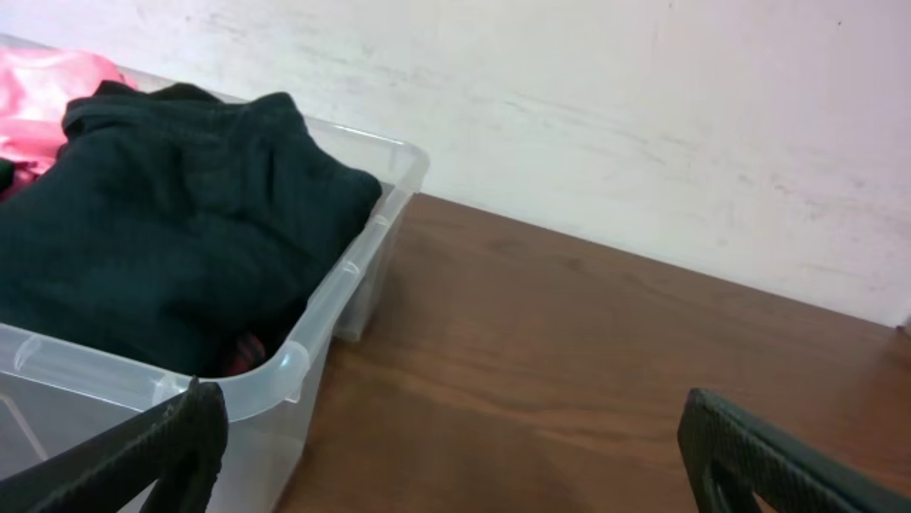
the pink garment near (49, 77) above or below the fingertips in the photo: above
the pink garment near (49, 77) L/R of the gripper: left
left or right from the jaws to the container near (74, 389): left
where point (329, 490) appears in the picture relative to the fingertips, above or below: below
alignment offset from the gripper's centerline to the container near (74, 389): 11.8 cm to the left, 2.7 cm down
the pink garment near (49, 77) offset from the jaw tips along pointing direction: 25.9 cm
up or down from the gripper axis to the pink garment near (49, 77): up
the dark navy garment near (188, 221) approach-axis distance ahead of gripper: 13.7 cm
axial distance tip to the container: 4.0 cm
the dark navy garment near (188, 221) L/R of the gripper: left
